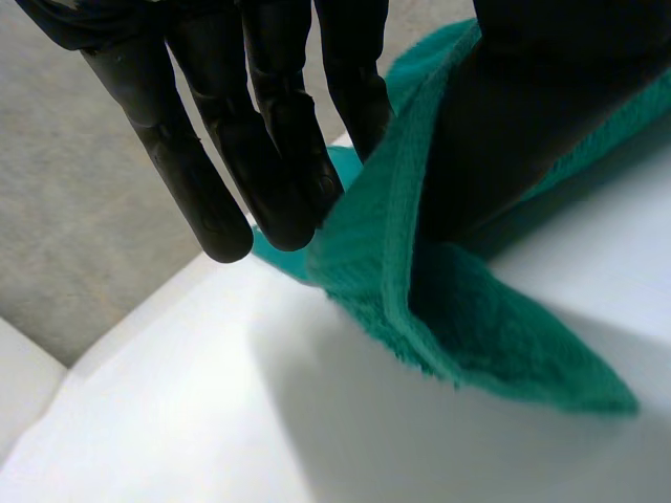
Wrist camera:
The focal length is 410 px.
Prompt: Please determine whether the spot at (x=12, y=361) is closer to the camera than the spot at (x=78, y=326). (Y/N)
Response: Y

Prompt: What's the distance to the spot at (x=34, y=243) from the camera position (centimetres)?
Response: 50.1

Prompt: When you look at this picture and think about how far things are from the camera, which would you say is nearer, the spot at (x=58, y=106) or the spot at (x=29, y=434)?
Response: spot at (x=29, y=434)

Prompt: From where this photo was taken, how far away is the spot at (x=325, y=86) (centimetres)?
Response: 59.0

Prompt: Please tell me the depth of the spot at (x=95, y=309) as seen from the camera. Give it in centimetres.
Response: 53.9

